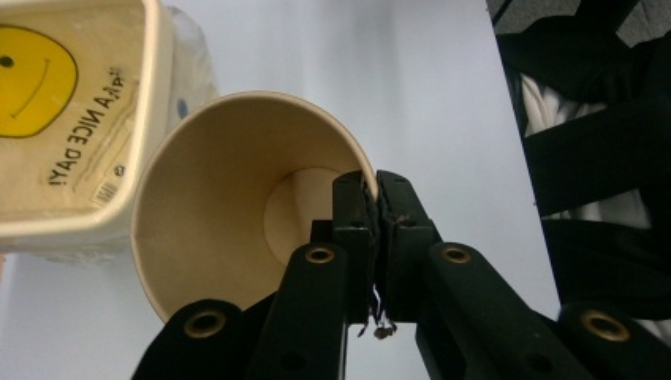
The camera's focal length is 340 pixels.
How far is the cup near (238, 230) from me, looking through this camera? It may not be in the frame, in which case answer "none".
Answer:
It's about 177 mm away.
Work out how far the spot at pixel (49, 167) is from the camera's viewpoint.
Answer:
288 mm.
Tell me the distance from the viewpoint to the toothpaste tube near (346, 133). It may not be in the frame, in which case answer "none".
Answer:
none
